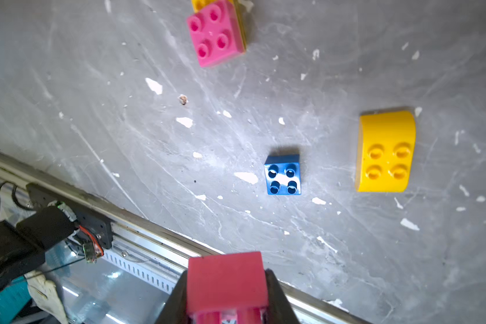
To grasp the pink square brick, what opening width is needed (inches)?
1.2 inches.
